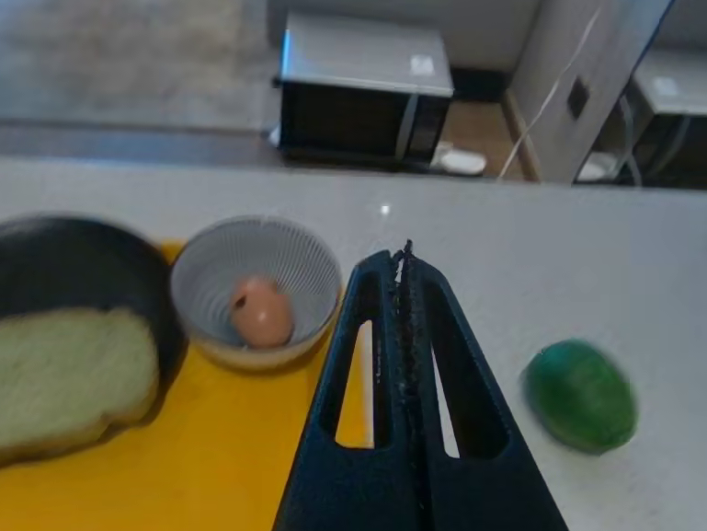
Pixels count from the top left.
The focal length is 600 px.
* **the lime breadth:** 6.2 cm
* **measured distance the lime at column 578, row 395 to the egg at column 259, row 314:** 21.8 cm
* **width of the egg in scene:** 4.2 cm
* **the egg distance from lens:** 40.1 cm
